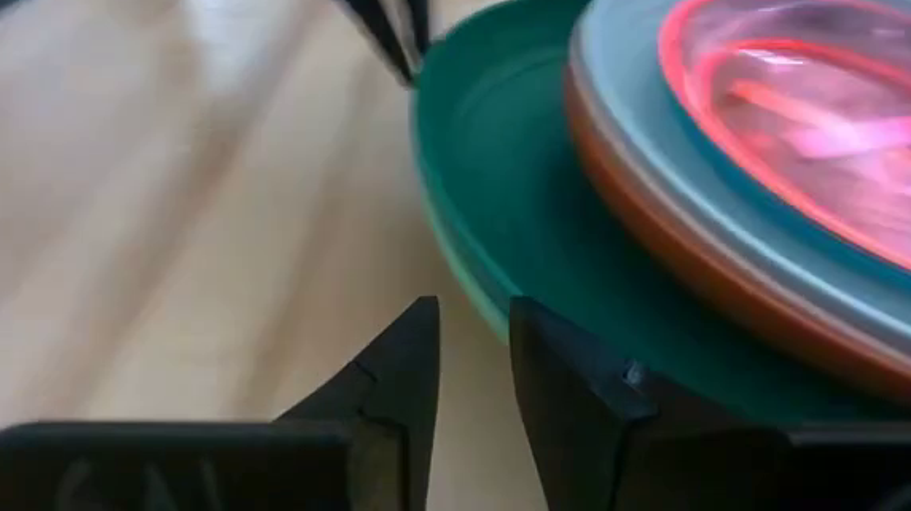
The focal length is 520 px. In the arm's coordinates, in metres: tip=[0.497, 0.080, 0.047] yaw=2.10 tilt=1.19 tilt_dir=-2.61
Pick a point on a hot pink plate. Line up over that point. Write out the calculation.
Hot pink plate: at (803, 97)
Going straight down, the gripper lands at: (457, 426)
Offset right in the picture ≈ 0.118 m
Offset up in the picture ≈ 0.090 m
Picture right, in the arm's axes = (cos(yaw), sin(yaw)) = (cos(2.10), sin(2.10)) = (-0.505, 0.863)
Picture up, in the arm's axes = (-sin(yaw), cos(yaw)) = (-0.863, -0.505)
Move = offset right × picture right + offset up × picture up = 0.118 × (-0.505, 0.863) + 0.090 × (-0.863, -0.505) = (-0.137, 0.056) m
Goal = tip + move = (0.497, 0.080) + (-0.137, 0.056) = (0.360, 0.136) m
Distance to move = √((-0.137)² + 0.056²) = 0.148 m
Lined up to begin with (within 0.02 m)? 0.148 ≥ 0.02, so no
